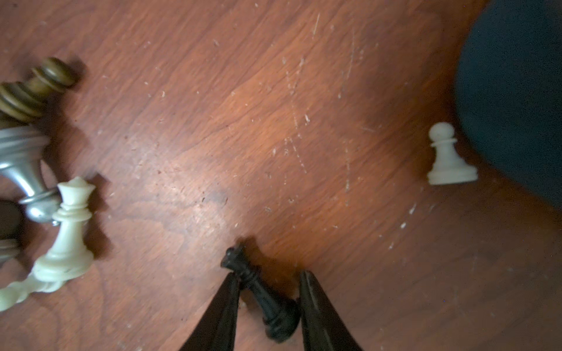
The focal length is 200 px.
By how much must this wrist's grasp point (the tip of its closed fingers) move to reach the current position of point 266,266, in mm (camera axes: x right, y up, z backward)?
(-4, 8, -2)

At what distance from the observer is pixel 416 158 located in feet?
0.298

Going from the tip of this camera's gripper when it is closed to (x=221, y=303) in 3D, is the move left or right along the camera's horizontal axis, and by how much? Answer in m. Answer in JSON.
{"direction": "left", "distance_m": 0.020}

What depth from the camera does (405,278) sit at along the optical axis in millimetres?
98

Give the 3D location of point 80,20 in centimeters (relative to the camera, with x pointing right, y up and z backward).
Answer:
(-8.4, 6.2, -8.5)

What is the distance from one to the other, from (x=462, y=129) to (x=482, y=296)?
7.9 centimetres

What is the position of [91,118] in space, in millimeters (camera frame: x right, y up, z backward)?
(-83, 23, -90)

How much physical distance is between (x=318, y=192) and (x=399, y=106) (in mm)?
51

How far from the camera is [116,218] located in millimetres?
95

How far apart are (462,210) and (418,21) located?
0.272 feet

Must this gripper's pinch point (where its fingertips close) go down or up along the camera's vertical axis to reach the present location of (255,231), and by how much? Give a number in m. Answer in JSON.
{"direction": "up", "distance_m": 0.025}

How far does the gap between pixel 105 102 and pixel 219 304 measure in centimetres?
9.5

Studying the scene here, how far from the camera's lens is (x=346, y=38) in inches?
3.35

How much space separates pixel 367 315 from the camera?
0.328ft

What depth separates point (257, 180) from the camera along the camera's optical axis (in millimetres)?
92

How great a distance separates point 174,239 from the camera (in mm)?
96

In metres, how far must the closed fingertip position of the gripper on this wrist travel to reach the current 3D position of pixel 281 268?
0.008

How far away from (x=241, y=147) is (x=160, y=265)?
0.224 ft

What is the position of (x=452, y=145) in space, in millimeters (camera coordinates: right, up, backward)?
(76, 11, -84)

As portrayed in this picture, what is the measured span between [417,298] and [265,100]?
0.386 feet

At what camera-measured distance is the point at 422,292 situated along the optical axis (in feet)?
0.323

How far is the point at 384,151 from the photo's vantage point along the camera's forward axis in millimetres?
91
